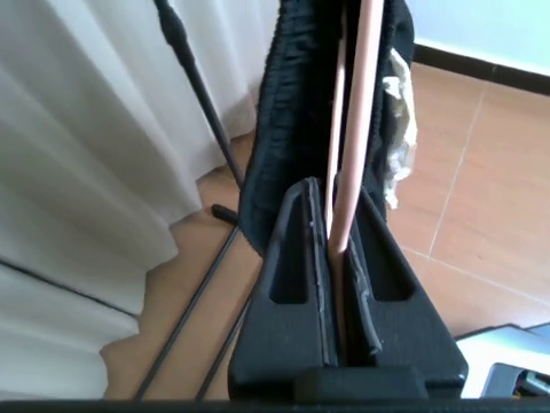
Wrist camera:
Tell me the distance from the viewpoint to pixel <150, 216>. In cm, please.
118.0
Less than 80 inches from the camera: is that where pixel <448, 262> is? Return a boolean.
True
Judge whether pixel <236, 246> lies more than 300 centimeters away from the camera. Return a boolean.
False
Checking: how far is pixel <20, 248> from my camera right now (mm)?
789
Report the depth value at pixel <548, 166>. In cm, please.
125.4
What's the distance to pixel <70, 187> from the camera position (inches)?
33.5
